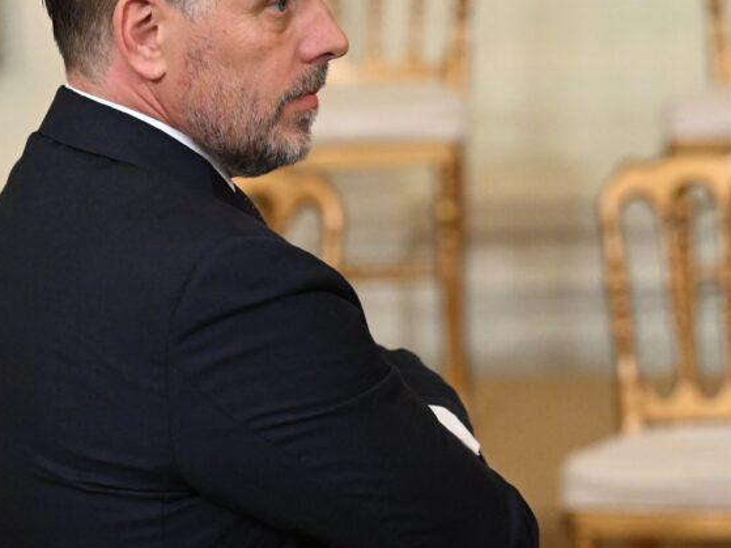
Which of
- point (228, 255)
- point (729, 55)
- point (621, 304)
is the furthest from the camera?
point (729, 55)

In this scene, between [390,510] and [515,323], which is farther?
[515,323]

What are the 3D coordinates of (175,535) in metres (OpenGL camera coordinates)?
(-0.16, -0.22, -3.76)

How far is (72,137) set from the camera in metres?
3.93

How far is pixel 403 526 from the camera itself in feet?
12.0

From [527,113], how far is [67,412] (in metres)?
7.99

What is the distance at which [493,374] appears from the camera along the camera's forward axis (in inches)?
461

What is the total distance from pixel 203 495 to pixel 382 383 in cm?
19

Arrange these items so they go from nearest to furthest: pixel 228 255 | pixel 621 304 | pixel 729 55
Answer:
pixel 228 255, pixel 621 304, pixel 729 55

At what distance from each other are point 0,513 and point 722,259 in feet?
16.7

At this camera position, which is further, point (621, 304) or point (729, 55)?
point (729, 55)

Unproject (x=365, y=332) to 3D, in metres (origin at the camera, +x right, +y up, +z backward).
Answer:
(0.00, -0.05, -3.68)

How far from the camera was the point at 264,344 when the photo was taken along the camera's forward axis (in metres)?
3.59

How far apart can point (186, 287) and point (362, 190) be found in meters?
8.16

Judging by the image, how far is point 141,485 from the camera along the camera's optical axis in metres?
3.74

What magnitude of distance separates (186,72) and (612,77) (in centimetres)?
787

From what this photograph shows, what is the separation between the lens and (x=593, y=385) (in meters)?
11.2

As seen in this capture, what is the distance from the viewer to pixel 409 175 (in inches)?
465

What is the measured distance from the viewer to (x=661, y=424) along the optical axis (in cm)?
868

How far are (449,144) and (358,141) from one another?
0.66 feet

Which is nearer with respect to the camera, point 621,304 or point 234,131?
point 234,131

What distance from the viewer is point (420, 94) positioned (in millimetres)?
9920

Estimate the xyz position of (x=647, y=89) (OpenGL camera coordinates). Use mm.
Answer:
(742, 484, -11607)
